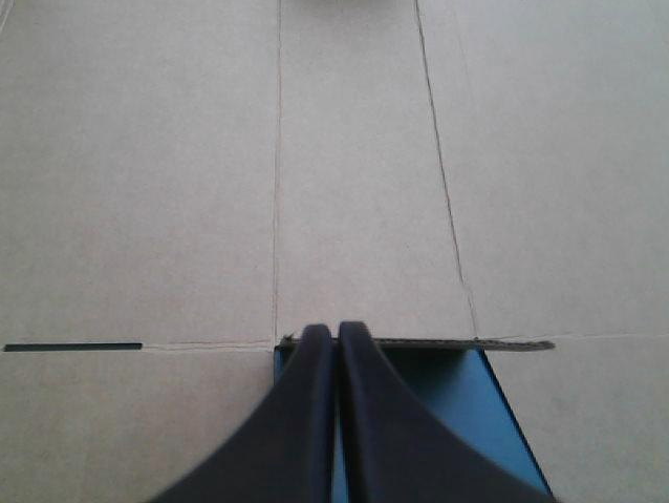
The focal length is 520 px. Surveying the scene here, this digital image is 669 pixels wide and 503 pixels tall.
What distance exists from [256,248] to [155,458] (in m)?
0.10

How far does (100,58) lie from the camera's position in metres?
0.30

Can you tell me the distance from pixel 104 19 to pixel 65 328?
0.613ft

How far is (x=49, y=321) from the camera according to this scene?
241 mm

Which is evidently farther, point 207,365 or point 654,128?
point 654,128

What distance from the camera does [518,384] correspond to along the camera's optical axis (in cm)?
25.9

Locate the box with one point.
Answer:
(460,403)

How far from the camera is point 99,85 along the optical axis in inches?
11.35

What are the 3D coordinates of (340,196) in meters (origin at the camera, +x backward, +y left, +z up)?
(-0.284, -0.003, 0.030)

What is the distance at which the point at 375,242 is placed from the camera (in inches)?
10.82

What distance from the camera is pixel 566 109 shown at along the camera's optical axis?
13.39 inches

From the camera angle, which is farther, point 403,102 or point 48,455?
point 403,102

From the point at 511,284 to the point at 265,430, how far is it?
0.23 metres

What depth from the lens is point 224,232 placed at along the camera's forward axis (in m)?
0.26

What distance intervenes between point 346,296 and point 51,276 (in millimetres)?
141

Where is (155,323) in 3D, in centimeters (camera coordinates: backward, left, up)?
(-24.0, 8.2, -3.3)

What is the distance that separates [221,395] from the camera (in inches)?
9.11
